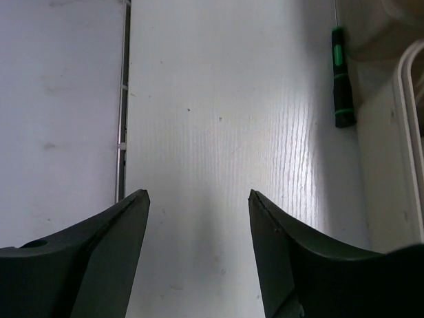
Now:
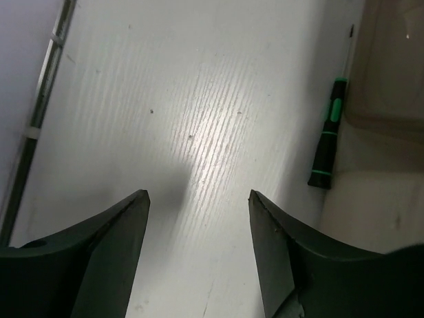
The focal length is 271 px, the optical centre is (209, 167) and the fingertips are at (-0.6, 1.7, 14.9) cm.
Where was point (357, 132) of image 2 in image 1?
[371, 65]
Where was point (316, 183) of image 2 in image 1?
[343, 123]
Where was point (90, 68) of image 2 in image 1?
[145, 96]
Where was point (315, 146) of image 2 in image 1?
[332, 92]
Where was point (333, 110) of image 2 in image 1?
[336, 56]
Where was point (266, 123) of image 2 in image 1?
[278, 89]
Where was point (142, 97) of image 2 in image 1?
[180, 102]
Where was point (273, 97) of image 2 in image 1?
[278, 67]
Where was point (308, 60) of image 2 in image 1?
[300, 27]
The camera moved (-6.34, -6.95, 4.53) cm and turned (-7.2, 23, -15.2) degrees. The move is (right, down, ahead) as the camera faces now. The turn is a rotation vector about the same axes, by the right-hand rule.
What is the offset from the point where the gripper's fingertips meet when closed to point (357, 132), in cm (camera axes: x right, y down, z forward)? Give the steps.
Match in image 1: (371, 65)
Lens distortion: small
Without the rotation = (371, 65) rotated by (7.2, -23, 15.2) degrees = (273, 72)
Shift in x = 273 - 357 = -84 px
Pixels from centre = 273 - 209 = 64 px
Depth = (focal length · move right - pixels from centre · move ahead) / shift = (271 · (-6.34) - 64 · 4.53) / (-84) = (-1718.14 - 289.92) / (-84) = -2008.06 / (-84) = 23.9 cm
Right of the camera = (x - centre x) · depth / focal length = (357 - 209) · 23.9 / 271 = 13.1 cm
Down from the camera = (y - centre y) · depth / focal length = (132 - 167) · 23.9 / 271 = -3.1 cm
Offset = (right, down, depth) - fingertips = (13.1, -3.1, 23.9) - (-0.6, 1.7, 14.9) = (13.7, -4.8, 9.0) cm
Between the fingers? no
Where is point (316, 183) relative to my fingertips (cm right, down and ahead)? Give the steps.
Match in image 1: (343, 123)
Lens distortion: small
Without the rotation = (343, 123) rotated by (7.2, -23, 15.2) degrees = (237, 114)
Shift in x = 237 - 316 = -79 px
Pixels from centre = 237 - 209 = 28 px
Depth = (focal length · move right - pixels from centre · move ahead) / shift = (271 · (-6.34) - 28 · 4.53) / (-79) = (-1718.14 - 126.84) / (-79) = -1844.98 / (-79) = 23.4 cm
Right of the camera = (x - centre x) · depth / focal length = (316 - 209) · 23.4 / 271 = 9.2 cm
Down from the camera = (y - centre y) · depth / focal length = (183 - 167) · 23.4 / 271 = 1.4 cm
Offset = (right, down, depth) - fingertips = (9.2, 1.4, 23.4) - (-0.6, 1.7, 14.9) = (9.8, -0.3, 8.5) cm
Between the fingers? no
